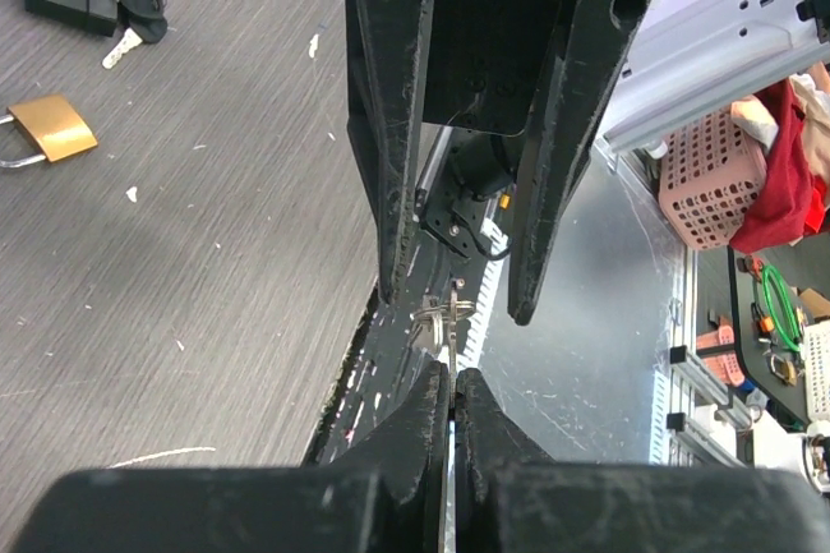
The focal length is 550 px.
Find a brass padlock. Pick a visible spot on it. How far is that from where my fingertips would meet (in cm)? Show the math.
Where the fingertips would meet: at (446, 376), depth ≈ 14.9 cm
Brass padlock: at (51, 124), depth ≈ 33.2 cm
Ahead = object depth - fingertip depth = 33.2 - 14.9 = 18.3 cm
Right of the fingertips ≈ -24.3 cm
Down from the fingertips ≈ -13.0 cm
Total distance = √(ahead² + right² + down²) = √(18.3² + (-24.3)² + (-13.0)²) = 33.1 cm
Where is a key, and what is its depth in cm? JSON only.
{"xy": [130, 41], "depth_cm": 38.9}
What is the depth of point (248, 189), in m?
0.43
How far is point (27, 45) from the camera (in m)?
0.34
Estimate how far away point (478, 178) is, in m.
0.58
